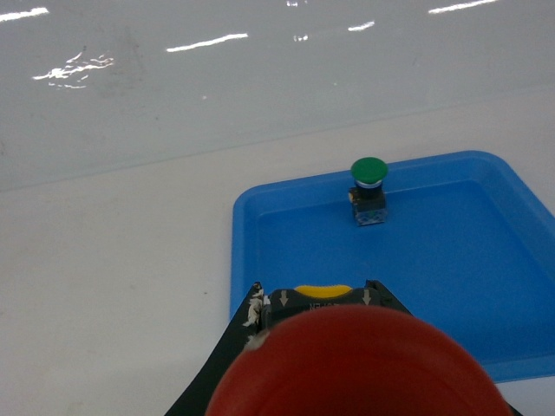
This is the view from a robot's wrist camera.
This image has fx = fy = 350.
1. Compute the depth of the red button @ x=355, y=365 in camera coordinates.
I'd estimate 6.0 centimetres.
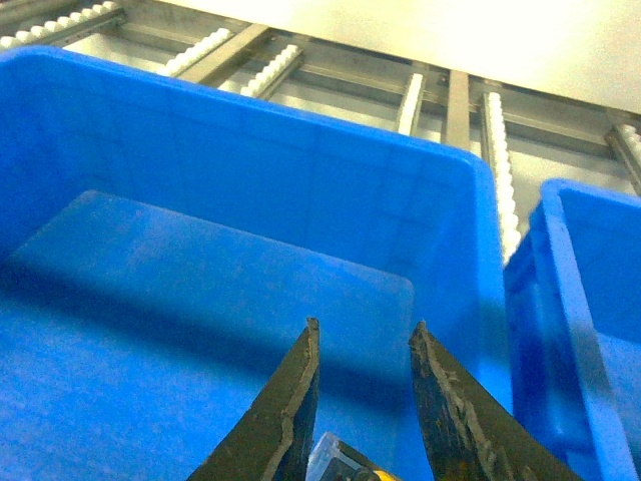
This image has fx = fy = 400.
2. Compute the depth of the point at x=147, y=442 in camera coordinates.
I'd estimate 30.2 centimetres.
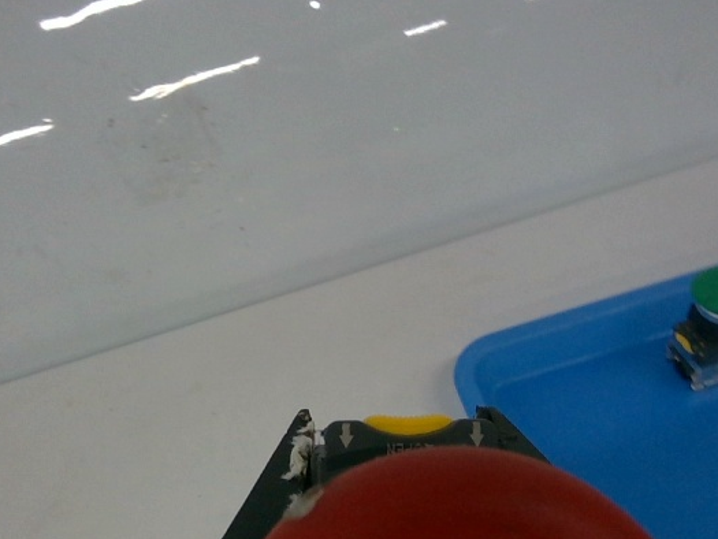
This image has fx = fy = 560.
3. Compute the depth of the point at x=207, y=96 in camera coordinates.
I'd estimate 45.5 centimetres.
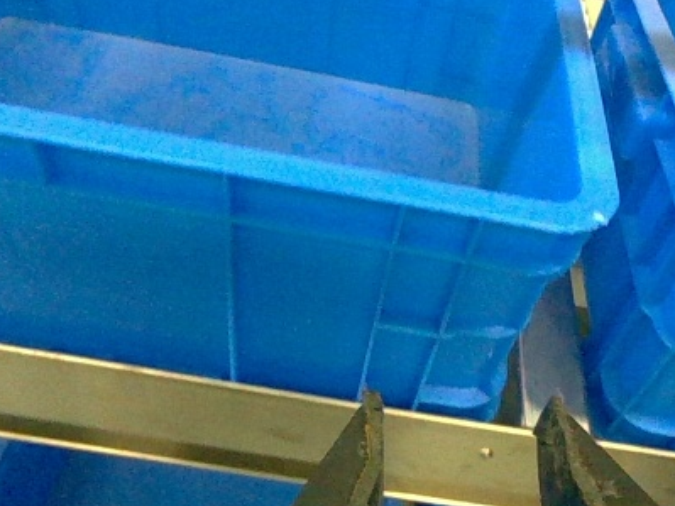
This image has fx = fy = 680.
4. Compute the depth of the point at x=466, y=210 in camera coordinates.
I'd estimate 23.6 centimetres.
